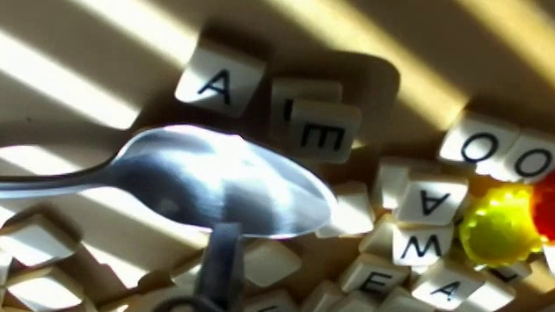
From this vantage point, how far off is the shiny metal spoon at pixel (224, 181)? No need to be exact.
Answer:
18 cm.
What distance separates point (47, 7) from the camera? No need to be exact.
Answer:
16 cm.
Quick one: depth of point (428, 309)? No need to be exact.
Answer:
22 cm.
What's the depth of point (115, 190) in this frame? No need to be exact.
Answer:
20 cm.
